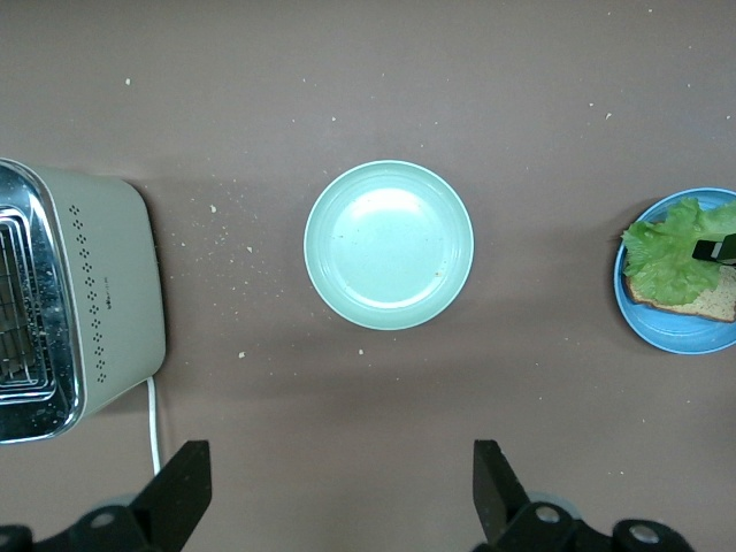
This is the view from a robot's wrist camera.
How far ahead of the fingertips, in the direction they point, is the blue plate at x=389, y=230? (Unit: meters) 0.376 meters ahead.
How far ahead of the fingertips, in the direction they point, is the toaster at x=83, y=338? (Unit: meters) 0.224 meters ahead.
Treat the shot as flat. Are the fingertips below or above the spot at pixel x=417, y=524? In the shot, the fingertips are above the spot at pixel x=417, y=524.
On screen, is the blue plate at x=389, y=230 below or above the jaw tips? In the photo, the blue plate at x=389, y=230 is above the jaw tips.
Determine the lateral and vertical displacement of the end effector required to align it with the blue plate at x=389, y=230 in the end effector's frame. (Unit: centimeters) Move the gripper 3.1 centimeters right and 9.0 centimeters up.
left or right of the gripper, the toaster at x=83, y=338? Left!
